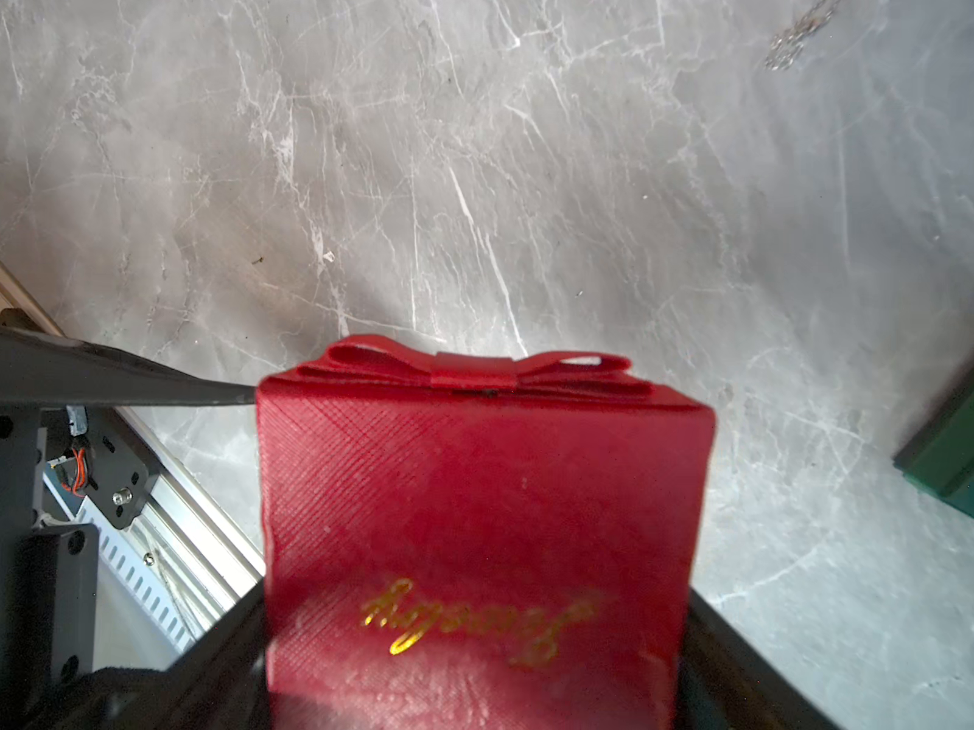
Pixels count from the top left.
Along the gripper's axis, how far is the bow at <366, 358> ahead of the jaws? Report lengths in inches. 0.3 inches along the approach axis.
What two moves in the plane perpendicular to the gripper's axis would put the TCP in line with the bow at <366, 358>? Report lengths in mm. Move the gripper 20 millimeters left and 53 millimeters up.
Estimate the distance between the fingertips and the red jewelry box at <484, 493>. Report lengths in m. Close to 0.035 meters.
